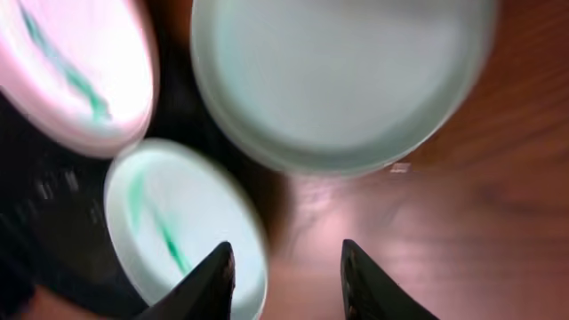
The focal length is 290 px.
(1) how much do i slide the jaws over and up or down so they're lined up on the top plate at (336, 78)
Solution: You point straight at the top plate at (336, 78) after moving 3.7 cm to the right and 3.9 cm up.
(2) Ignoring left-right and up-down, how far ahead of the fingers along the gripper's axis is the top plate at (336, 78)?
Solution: The top plate at (336, 78) lies ahead of the gripper tips, along the gripper axis, by 13.2 cm.
